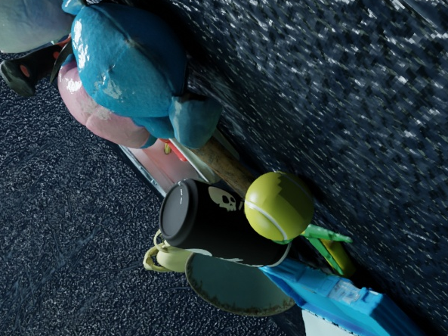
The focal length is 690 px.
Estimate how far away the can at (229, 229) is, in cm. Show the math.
Endpoints: (160, 214), (288, 246)
Physical size ≈ 15.6 cm
Apparent size = √((288 − 160)² + (246 − 214)²) = 132 px
Depth = focal length × physical size / apparent size = 690 × 15.6 / 132 = 81.5 cm
